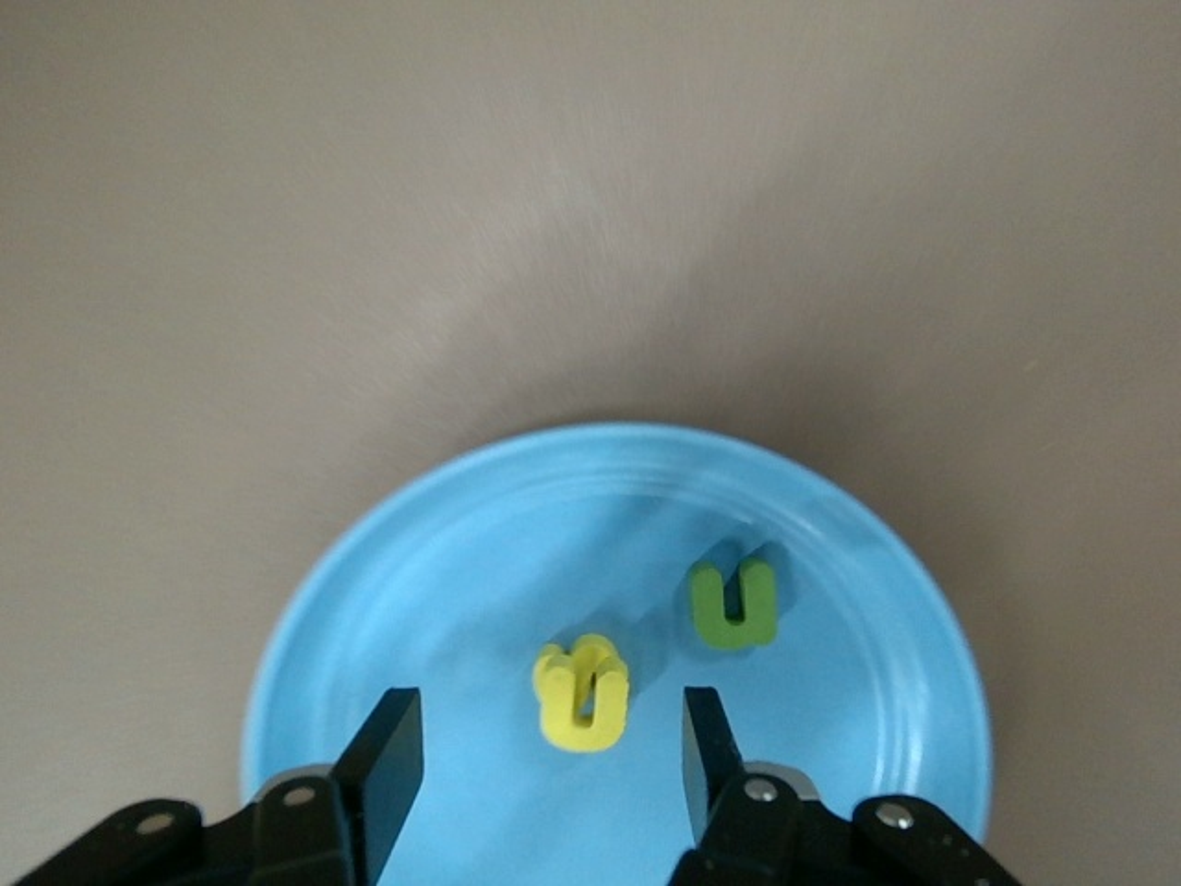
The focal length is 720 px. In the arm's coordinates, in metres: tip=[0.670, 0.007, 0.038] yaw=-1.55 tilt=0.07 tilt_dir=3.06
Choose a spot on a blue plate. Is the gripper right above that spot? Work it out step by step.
Blue plate: pixel (369, 591)
Where the gripper would land: (558, 669)
Offset right in the picture ≈ -0.051 m
Offset up in the picture ≈ 0.022 m
Picture right, in the arm's axes = (cos(yaw), sin(yaw)) = (cos(-1.55), sin(-1.55)) = (0.021, -1.000)
Picture up, in the arm's axes = (-sin(yaw), cos(yaw)) = (1.000, 0.021)
Move = offset right × picture right + offset up × picture up = -0.051 × (0.021, -1.000) + 0.022 × (1.000, 0.021) = (0.021, 0.051) m
Goal = tip + move = (0.670, 0.007) + (0.021, 0.051) = (0.691, 0.058) m
Distance to move = √(0.021² + 0.051²) = 0.055 m
Lined up (within 0.02 m)? 0.055 ≥ 0.02, so no
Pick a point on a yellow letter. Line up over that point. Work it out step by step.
Yellow letter: pixel (584, 693)
Where the gripper would land: (558, 669)
Offset right in the picture ≈ 0.006 m
Offset up in the picture ≈ -0.008 m
Picture right, in the arm's axes = (cos(yaw), sin(yaw)) = (cos(-1.55), sin(-1.55)) = (0.021, -1.000)
Picture up, in the arm's axes = (-sin(yaw), cos(yaw)) = (1.000, 0.021)
Move = offset right × picture right + offset up × picture up = 0.006 × (0.021, -1.000) + (-0.008) × (1.000, 0.021) = (-0.008, -0.006) m
Goal = tip + move = (0.670, 0.007) + (-0.008, -0.006) = (0.662, 0.001) m
Distance to move = √((-0.008)² + (-0.006)²) = 0.010 m
Lined up to begin with (within 0.02 m)? 0.010 < 0.02, so yes
